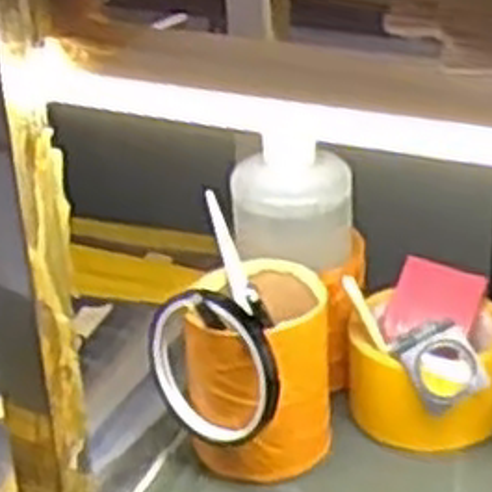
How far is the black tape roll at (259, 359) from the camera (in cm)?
70.5
